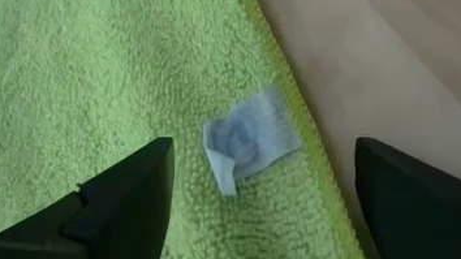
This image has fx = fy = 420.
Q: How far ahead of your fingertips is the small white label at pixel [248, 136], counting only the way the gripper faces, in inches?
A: About 0.5 in along the axis.
